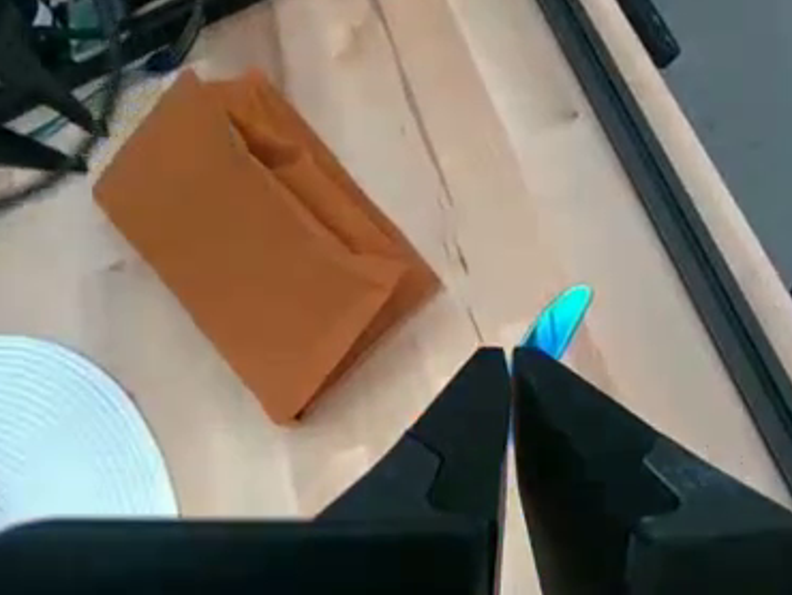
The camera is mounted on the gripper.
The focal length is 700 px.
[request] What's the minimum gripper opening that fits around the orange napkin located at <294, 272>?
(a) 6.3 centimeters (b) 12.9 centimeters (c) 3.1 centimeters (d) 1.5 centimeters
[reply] (b) 12.9 centimeters
